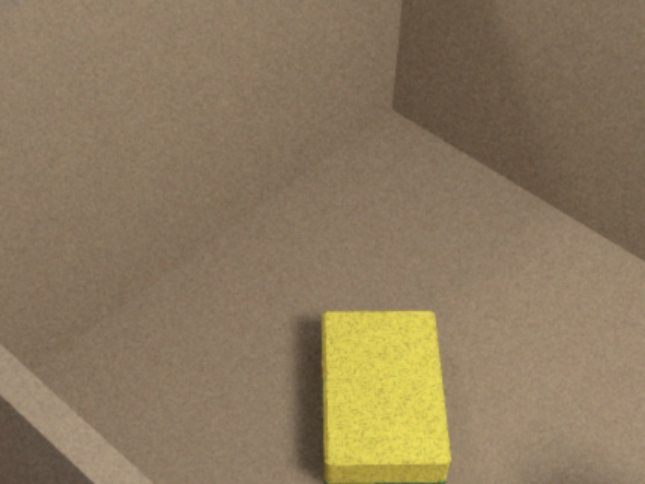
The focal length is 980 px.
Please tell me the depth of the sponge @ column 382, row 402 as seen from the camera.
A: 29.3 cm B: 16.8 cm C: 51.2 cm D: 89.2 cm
C
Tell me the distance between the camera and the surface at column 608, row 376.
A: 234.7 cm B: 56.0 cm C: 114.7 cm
B
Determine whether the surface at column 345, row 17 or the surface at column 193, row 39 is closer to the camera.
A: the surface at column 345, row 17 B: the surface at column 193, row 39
B
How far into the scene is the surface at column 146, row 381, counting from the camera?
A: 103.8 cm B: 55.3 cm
B
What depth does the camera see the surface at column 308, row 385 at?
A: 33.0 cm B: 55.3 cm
B
